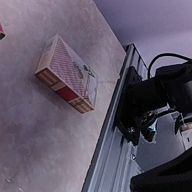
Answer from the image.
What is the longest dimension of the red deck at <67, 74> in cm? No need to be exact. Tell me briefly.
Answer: Approximately 9 centimetres.
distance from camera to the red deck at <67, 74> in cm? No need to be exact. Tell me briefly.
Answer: Maybe 27 centimetres.
